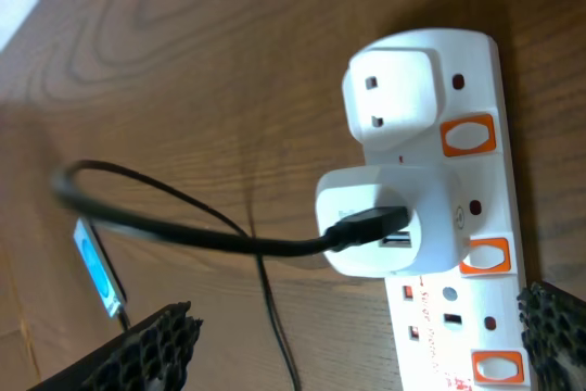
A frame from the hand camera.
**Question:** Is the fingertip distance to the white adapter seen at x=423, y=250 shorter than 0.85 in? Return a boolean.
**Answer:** false

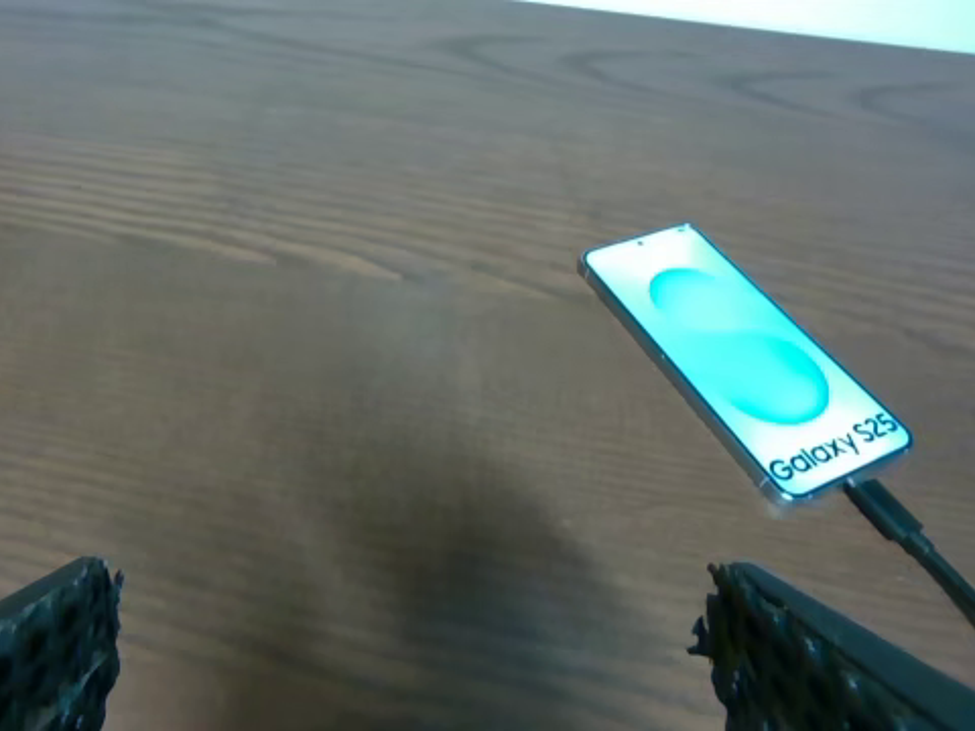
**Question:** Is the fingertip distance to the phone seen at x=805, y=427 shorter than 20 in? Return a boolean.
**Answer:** true

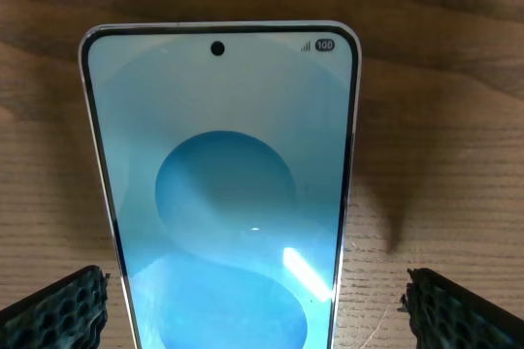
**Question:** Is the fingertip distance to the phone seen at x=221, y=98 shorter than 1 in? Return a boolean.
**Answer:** false

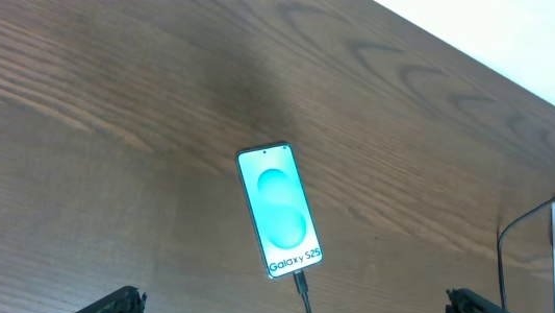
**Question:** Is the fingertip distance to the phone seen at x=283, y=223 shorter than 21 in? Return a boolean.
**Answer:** true

